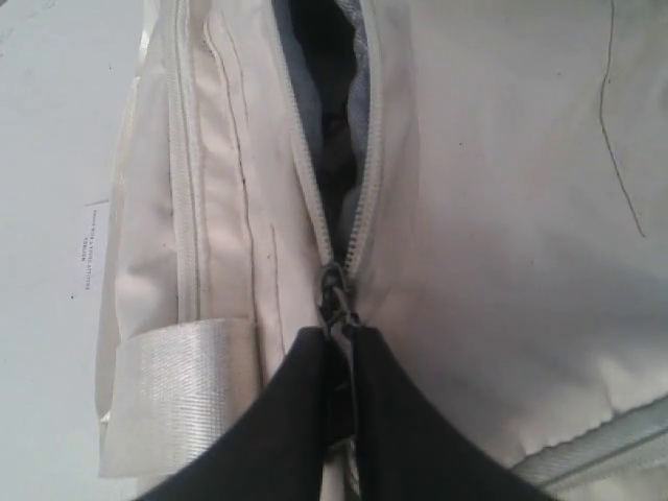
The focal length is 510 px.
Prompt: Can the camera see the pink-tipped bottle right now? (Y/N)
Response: N.

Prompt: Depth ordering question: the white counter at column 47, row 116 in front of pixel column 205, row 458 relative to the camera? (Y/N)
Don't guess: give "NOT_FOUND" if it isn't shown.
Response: N.

